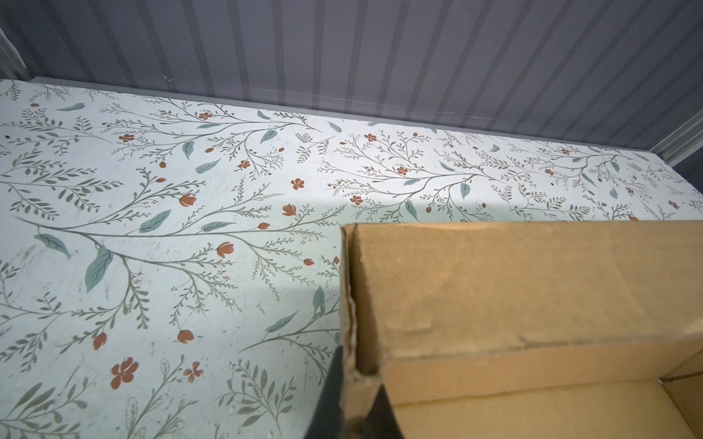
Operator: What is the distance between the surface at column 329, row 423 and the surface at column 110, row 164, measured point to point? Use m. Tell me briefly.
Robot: Best guess: 0.352 m.
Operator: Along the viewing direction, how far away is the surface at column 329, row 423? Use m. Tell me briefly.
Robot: About 0.061 m from the camera.
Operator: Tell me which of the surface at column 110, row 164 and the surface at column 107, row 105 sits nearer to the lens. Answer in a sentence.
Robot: The surface at column 110, row 164 is nearer the lens.
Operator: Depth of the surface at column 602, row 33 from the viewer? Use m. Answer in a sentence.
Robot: Its depth is about 0.372 m.
